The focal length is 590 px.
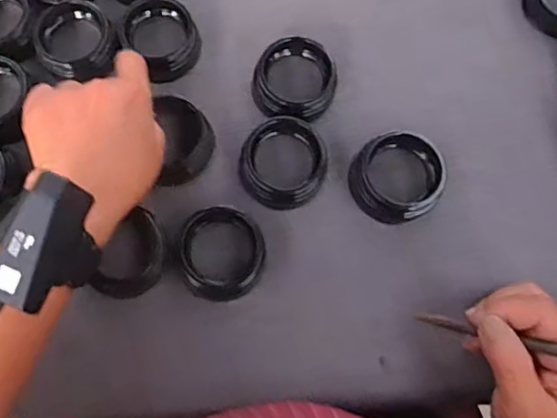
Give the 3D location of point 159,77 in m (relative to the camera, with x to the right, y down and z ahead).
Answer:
(-0.103, -0.112, 0.485)

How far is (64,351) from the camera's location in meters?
0.447

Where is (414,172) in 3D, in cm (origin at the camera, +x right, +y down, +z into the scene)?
(10.1, -3.1, 47.0)

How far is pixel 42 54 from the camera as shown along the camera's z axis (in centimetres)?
45.8

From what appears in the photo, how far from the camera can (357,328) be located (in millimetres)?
457

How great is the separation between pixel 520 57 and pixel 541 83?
0.028 m

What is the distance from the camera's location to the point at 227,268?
446mm

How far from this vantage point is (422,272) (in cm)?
46.6

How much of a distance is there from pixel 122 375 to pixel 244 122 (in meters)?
0.219

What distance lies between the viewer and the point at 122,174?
14.78 inches

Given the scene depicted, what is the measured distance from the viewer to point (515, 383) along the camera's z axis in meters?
0.380

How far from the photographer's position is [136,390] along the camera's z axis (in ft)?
1.510

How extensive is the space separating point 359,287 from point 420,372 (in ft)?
0.227

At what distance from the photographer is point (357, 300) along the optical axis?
0.462 meters

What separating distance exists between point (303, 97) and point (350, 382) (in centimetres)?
22.0

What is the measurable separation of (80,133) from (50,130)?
0.064ft

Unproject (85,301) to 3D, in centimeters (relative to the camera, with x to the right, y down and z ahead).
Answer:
(-15.1, 6.9, 45.2)
